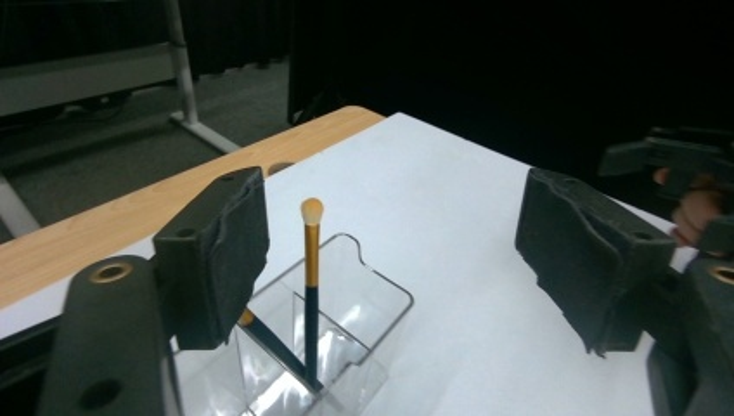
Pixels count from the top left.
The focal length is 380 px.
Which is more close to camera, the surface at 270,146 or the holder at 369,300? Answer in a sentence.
For the surface at 270,146 versus the holder at 369,300, closer to the camera is the holder at 369,300.
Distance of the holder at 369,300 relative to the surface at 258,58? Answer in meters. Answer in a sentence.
The surface at 258,58 and the holder at 369,300 are 2.576 m apart.
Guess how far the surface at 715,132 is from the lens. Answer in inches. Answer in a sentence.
The surface at 715,132 appears at a camera distance of 11.7 in.
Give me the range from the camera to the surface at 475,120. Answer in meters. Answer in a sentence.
The surface at 475,120 appears at a camera distance of 1.084 m.
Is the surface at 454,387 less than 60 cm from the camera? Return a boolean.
True
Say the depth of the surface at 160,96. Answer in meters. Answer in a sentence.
The distance between the lens and the surface at 160,96 is 2.041 m.
